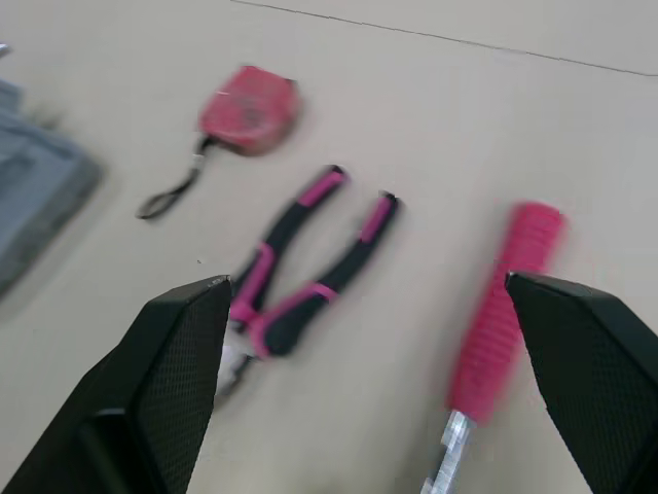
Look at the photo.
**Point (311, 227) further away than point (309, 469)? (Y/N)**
Y

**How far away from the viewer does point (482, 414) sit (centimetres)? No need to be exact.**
15

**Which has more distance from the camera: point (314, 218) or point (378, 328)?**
point (314, 218)

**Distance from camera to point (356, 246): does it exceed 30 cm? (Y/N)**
N

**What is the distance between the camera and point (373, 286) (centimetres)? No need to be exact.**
20

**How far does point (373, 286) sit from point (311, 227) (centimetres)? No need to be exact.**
5

